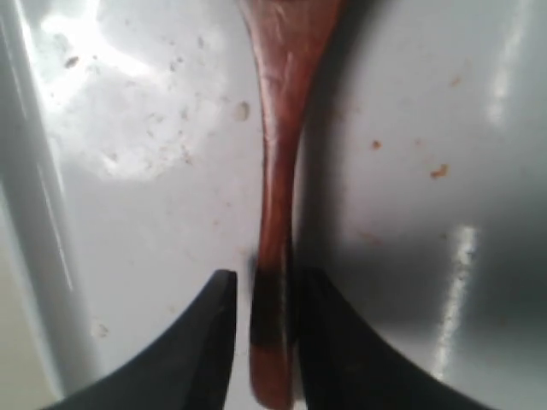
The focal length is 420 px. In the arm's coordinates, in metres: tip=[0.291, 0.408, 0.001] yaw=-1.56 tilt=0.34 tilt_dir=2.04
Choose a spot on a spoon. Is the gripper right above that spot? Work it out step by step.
Spoon: pixel (291, 30)
Where the gripper would land: (270, 299)
Offset right in the picture ~ 0.003 m
Offset up in the picture ~ 0.073 m
Picture right, in the arm's axes = (cos(yaw), sin(yaw)) = (cos(-1.56), sin(-1.56)) = (0.011, -1.000)
Picture up, in the arm's axes = (-sin(yaw), cos(yaw)) = (1.000, 0.011)
Move = offset right * picture right + offset up * picture up = 0.003 * (0.011, -1.000) + 0.073 * (1.000, 0.011) = (0.073, -0.002) m
New position = tip + move = (0.291, 0.408) + (0.073, -0.002) = (0.364, 0.406) m
Distance to move = sqrt(0.073**2 + (-0.002)**2) = 0.073 m
Lined up (within 0.02 m)? 0.073 >= 0.02, so no
